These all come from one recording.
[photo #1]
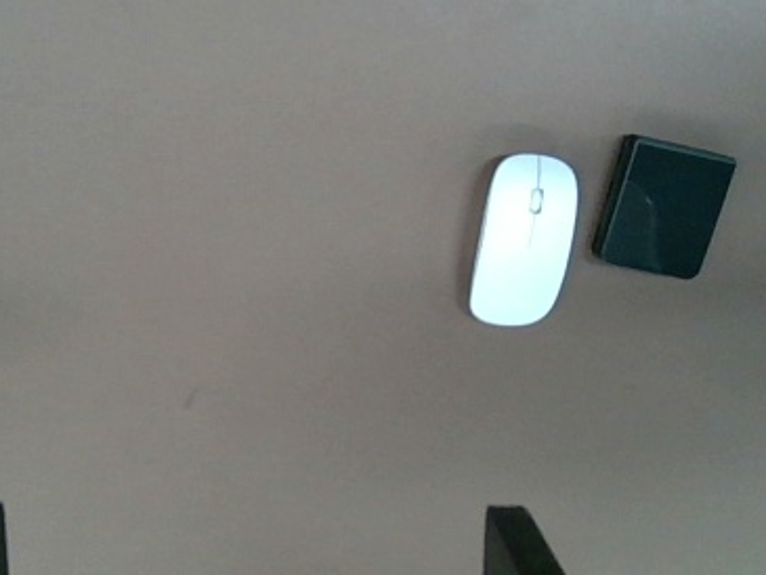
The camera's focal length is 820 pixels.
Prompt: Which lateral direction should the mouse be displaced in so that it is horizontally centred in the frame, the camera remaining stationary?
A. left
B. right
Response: A.

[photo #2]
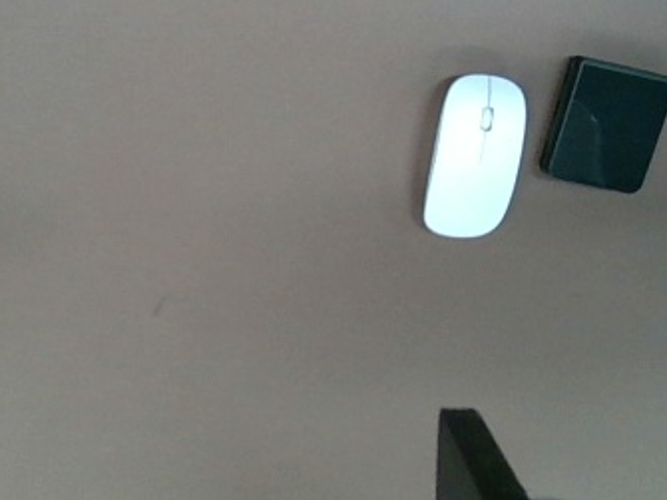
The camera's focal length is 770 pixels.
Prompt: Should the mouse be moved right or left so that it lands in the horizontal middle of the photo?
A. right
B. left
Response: B.

